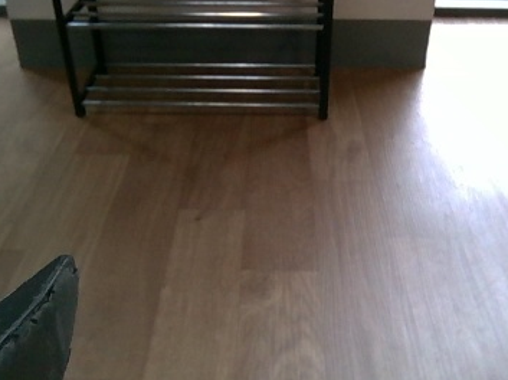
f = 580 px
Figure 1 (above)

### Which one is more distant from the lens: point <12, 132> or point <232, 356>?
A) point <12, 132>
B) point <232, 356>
A

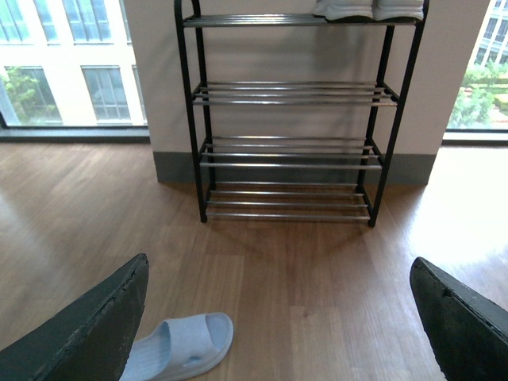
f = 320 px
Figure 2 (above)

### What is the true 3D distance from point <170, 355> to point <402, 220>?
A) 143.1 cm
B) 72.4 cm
B

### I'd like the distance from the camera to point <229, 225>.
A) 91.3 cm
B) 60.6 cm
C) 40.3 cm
A

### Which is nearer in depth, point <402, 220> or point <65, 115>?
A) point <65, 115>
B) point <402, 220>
B

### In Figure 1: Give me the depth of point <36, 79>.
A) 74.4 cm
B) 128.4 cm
B

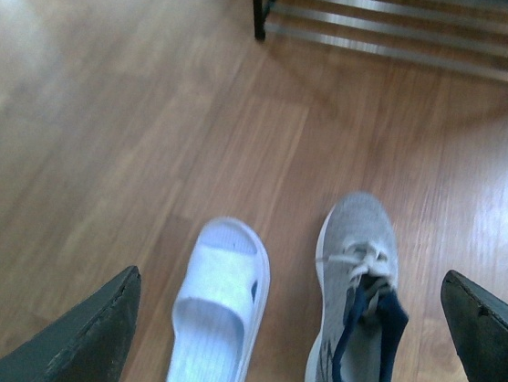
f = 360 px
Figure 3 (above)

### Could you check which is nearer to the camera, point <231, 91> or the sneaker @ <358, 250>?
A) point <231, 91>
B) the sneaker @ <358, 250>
B

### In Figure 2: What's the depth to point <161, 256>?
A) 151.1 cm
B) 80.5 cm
B

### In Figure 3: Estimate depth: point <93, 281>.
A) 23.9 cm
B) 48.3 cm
B

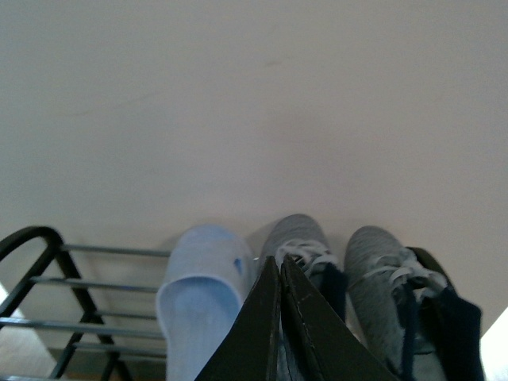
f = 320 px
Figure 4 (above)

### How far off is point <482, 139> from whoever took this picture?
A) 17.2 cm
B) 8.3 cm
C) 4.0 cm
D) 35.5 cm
D

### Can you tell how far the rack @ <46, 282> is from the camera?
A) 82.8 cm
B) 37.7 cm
B

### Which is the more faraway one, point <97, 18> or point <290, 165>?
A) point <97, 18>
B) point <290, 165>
B

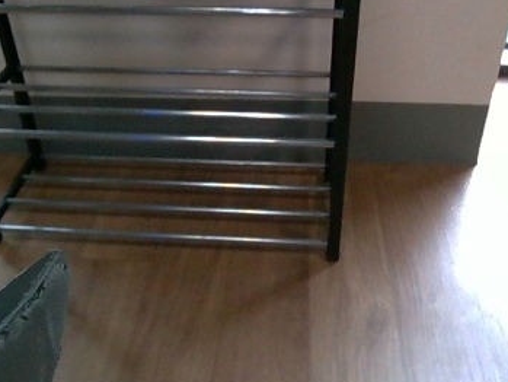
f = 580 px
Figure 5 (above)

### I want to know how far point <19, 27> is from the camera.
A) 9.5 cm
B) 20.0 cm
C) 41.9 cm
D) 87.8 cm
D

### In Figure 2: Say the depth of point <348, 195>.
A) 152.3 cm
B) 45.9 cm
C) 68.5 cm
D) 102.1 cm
D

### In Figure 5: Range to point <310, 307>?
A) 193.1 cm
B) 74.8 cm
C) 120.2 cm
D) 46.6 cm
B

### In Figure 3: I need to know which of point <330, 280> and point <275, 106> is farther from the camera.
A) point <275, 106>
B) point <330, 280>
A

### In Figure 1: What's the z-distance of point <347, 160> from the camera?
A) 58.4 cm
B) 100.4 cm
B

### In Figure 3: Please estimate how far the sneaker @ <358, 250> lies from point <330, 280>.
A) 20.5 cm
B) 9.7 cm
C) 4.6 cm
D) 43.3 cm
C

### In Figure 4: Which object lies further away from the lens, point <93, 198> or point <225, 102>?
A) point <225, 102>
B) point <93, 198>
B

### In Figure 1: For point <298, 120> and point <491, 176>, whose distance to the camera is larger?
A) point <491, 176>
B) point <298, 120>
B

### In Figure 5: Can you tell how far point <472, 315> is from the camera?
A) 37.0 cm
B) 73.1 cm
B

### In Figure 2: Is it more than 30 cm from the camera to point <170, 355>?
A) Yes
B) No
A

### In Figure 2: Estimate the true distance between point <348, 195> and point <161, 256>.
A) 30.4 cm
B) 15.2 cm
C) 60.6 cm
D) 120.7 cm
C

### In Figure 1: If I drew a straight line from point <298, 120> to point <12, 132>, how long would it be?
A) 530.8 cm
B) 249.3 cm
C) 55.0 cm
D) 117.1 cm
C

